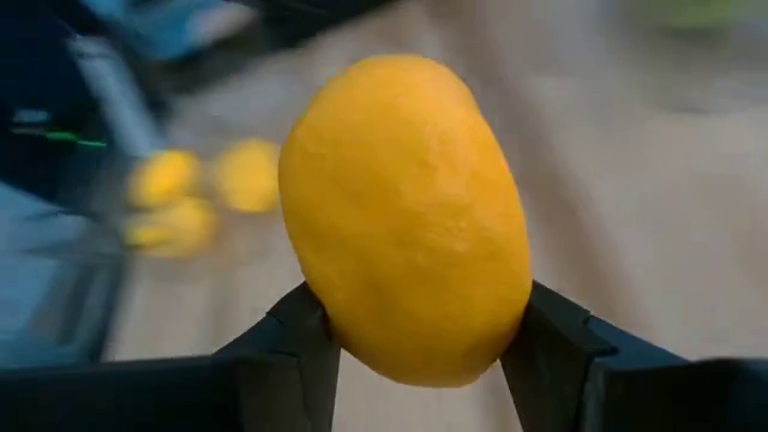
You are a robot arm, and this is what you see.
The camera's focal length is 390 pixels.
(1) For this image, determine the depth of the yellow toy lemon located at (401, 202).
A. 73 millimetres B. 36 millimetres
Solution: A.
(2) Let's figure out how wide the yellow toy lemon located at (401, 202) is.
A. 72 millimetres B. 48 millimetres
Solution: B.
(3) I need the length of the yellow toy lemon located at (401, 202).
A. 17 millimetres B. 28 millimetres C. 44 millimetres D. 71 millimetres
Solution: D.
